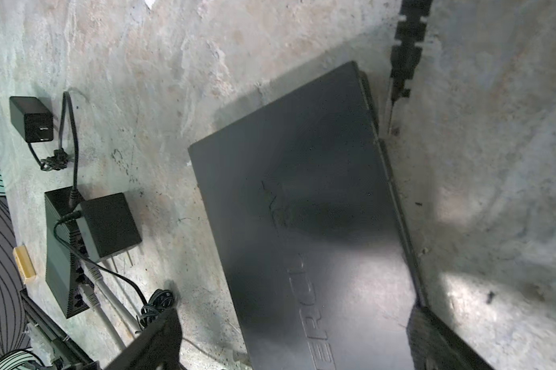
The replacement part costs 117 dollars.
hmm, the black power adapter near x=108, y=226... left of my hand or right? Tell me briefly. Going by the photo, left.
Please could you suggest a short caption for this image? Dark panel beside power adapters and cables
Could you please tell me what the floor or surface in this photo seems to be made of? It seems to be made of stone or concrete, with a mottled grey finish.
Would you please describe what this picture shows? A large, flat dark panel with raised lettering lies on a mottled grey surface, with black adapters, a power strip and cables to its left and dark gripper parts at the edges of the view.
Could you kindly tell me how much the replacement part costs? The replacement part costs 117 dollars.
how far do I still have to push forward to be even with the black power adapter near x=108, y=226
Tell me briefly. About 133 mm, forward only.
